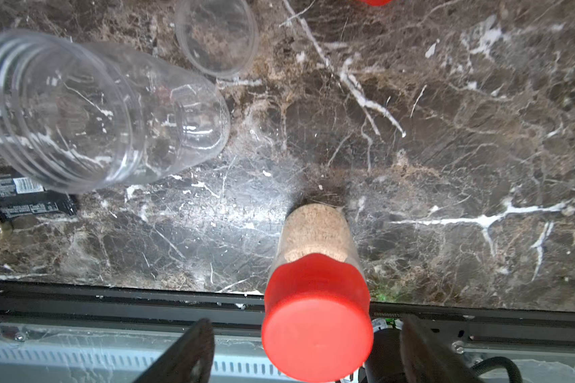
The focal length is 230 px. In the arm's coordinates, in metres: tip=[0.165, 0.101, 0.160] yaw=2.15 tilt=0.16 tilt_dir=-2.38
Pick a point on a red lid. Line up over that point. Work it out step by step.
Red lid: at (318, 331)
Where the gripper would land: (310, 275)
Error right in the picture ≈ 0.004 m
Error up in the picture ≈ -0.024 m
Picture right, in the arm's axes = (cos(yaw), sin(yaw)) = (cos(2.15), sin(2.15)) = (-0.547, 0.837)
Picture up, in the arm's axes = (-sin(yaw), cos(yaw)) = (-0.837, -0.547)
Move = error right × picture right + error up × picture up = 0.004 × (-0.547, 0.837) + (-0.024) × (-0.837, -0.547) = (0.018, 0.016) m
Target = tip + move = (0.165, 0.101) + (0.018, 0.016) = (0.183, 0.117) m
Distance to move = √(0.018² + 0.016²) = 0.024 m
Already lined up (within 0.02 m)? 0.024 ≥ 0.02, so no
